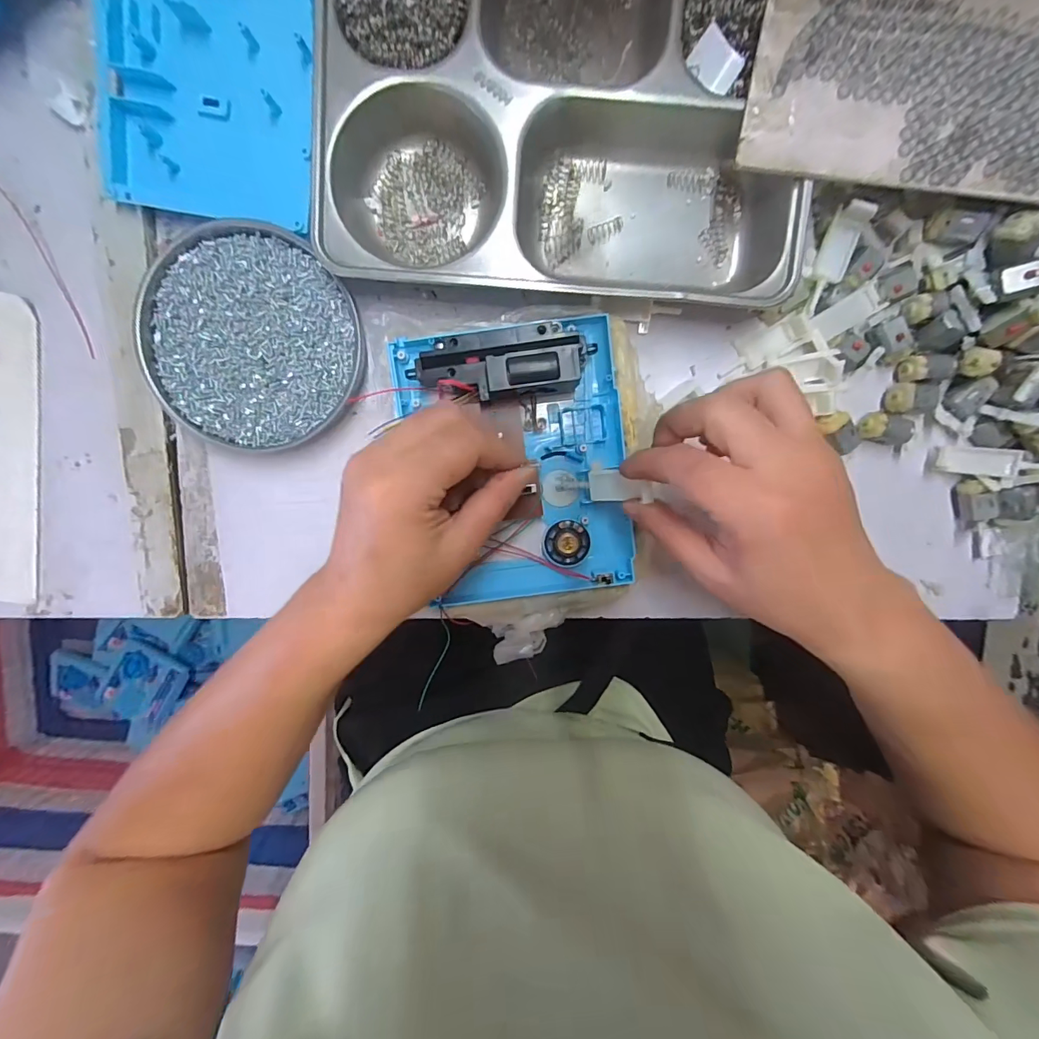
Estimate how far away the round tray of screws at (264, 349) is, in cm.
28.9
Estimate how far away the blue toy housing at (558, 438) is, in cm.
26.8
